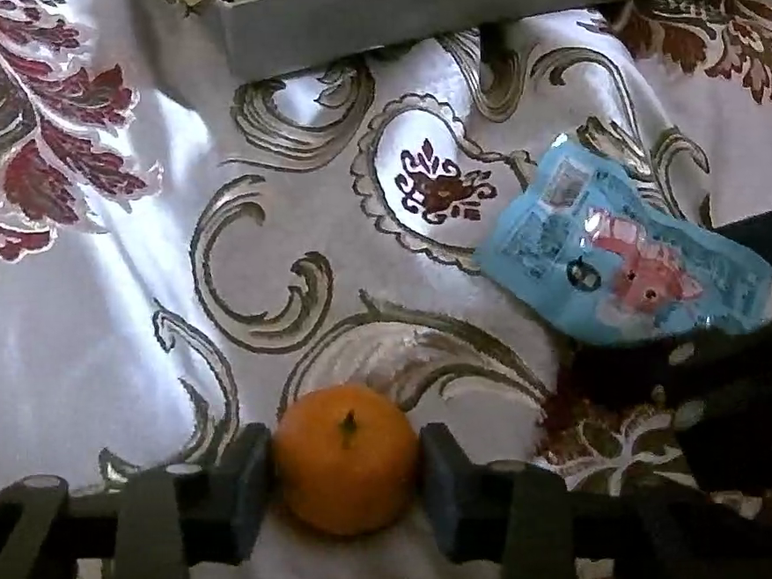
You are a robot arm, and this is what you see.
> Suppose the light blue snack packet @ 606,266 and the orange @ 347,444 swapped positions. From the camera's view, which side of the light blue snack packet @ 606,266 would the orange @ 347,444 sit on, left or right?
right
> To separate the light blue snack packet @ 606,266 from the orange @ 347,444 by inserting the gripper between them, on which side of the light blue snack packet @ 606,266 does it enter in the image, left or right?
left
